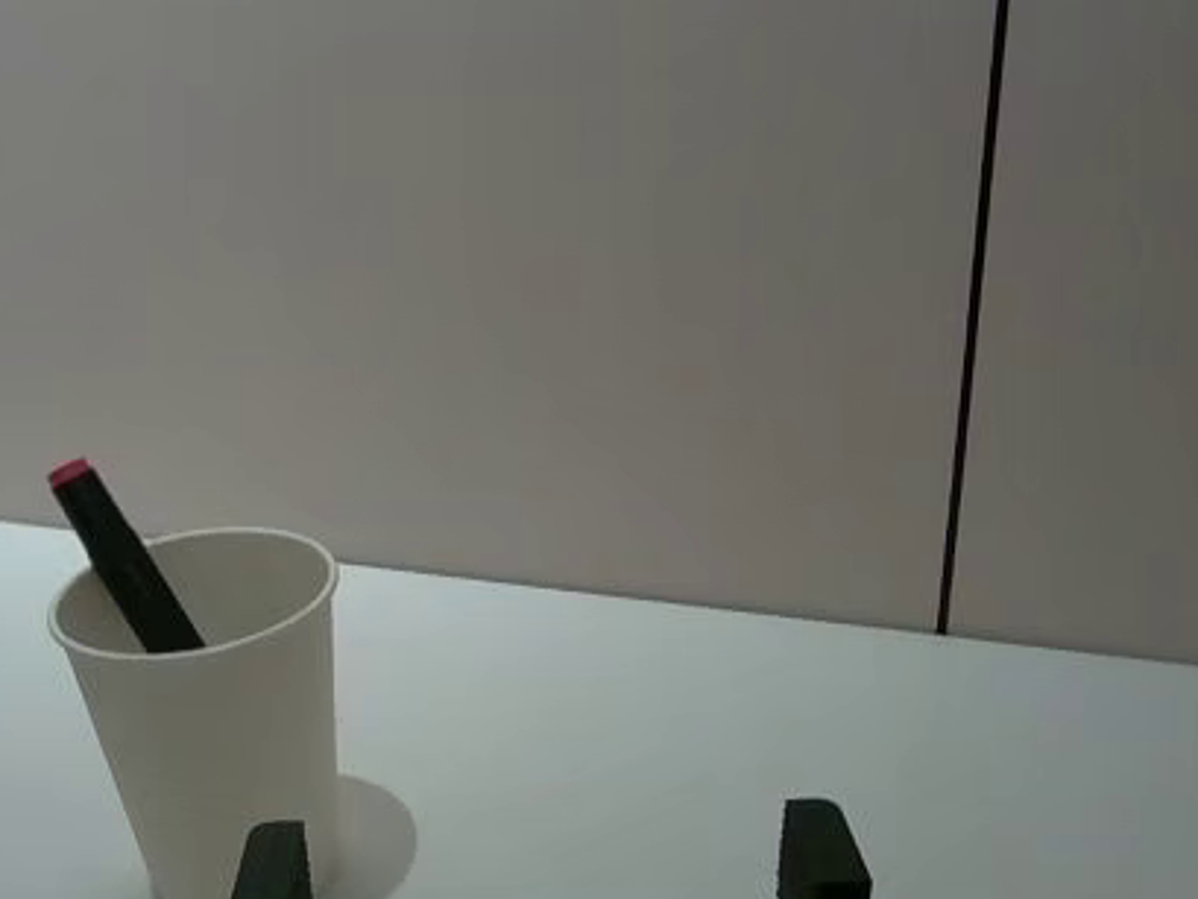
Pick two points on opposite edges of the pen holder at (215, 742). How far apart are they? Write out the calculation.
True size: about 7.2 cm
Edges: (98, 735), (336, 726)
Apparent size = sqrt((336 - 98)^2 + (735 - 726)^2) = 238 px
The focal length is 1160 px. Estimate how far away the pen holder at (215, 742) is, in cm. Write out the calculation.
Depth = focal length * true size / apparent size = 1160 * 7.2 / 238 = 35.1 cm
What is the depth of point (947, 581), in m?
0.524
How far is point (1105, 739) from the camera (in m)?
0.452
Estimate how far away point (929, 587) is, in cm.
52.6
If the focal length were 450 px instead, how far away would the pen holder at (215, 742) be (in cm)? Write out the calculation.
Depth = focal length * true size / apparent size = 450 * 7.2 / 238 = 13.6 cm
